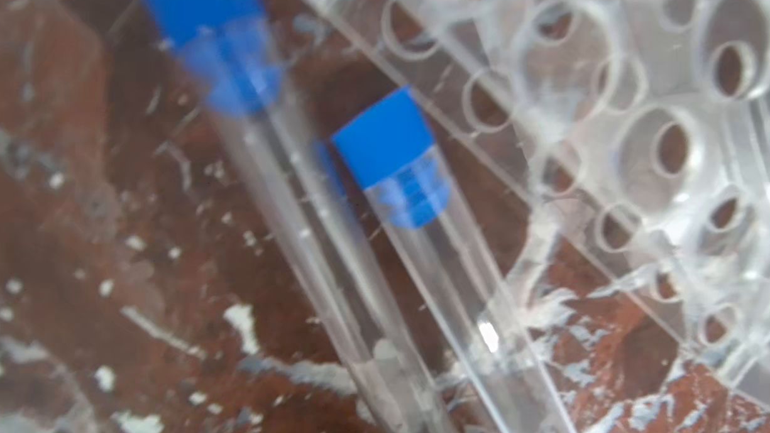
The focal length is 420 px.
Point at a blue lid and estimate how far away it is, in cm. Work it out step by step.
Position in the image: (385, 142)
Edge pixels: (361, 186), (434, 143)
Size in pixels = sqrt((434 - 361)**2 + (186 - 143)**2) = 85 px
Physical size ~ 1.5 cm
Distance = focal length * physical size / size in pixels = 420 * 1.5 / 85 = 7.4 cm
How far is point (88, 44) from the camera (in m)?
0.071
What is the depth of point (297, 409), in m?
0.092
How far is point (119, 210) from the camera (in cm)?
7.7
